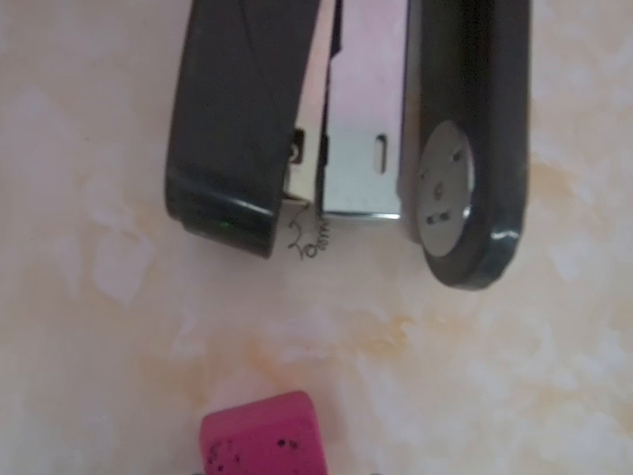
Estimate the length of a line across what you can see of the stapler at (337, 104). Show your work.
Real size ≈ 6.8 cm
Endpoints: (175, 102), (527, 108)
Apparent size = sqrt((527 - 175)^2 + (108 - 102)^2) = 352 px
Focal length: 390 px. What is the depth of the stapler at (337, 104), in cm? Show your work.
Distance = focal length * real size / apparent size = 390 * 6.8 / 352 = 7.5 cm
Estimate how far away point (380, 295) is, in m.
0.110
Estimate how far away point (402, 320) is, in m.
0.111
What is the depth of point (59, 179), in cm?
9.9
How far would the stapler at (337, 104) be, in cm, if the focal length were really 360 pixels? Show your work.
Distance = focal length * real size / apparent size = 360 * 6.8 / 352 = 7.0 cm
